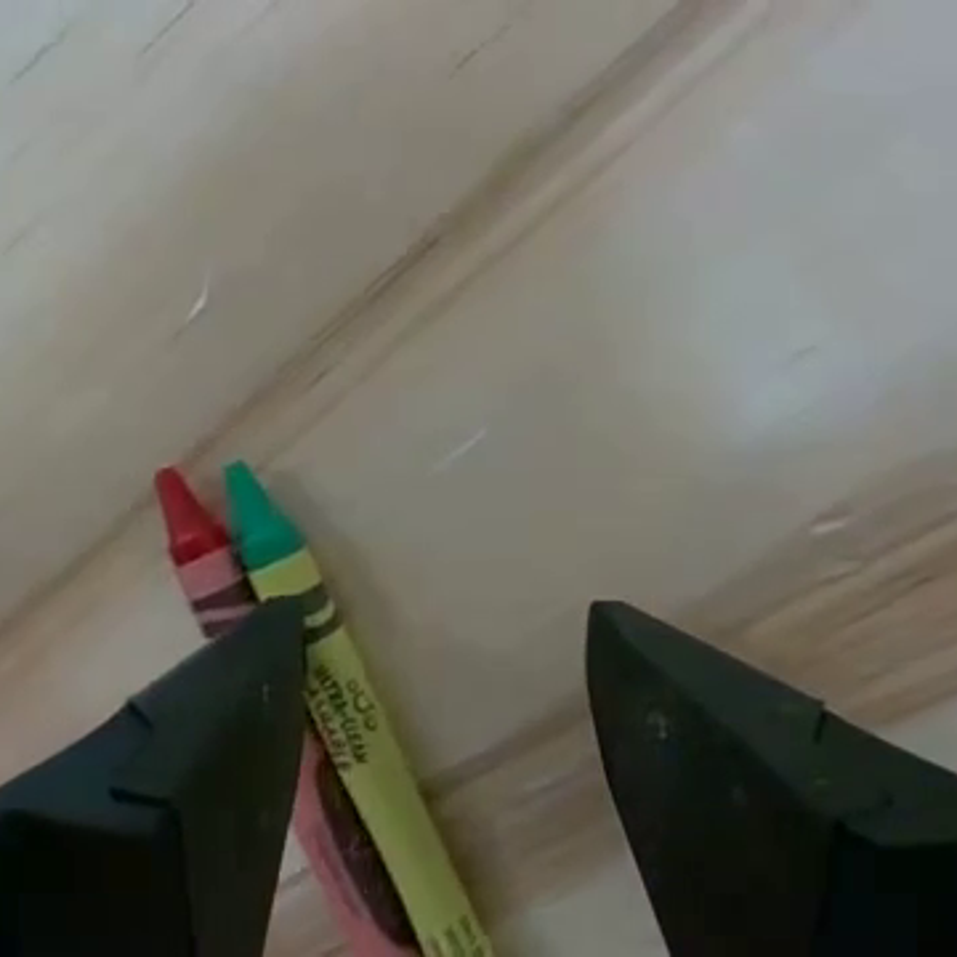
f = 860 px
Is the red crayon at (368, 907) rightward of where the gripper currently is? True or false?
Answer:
false
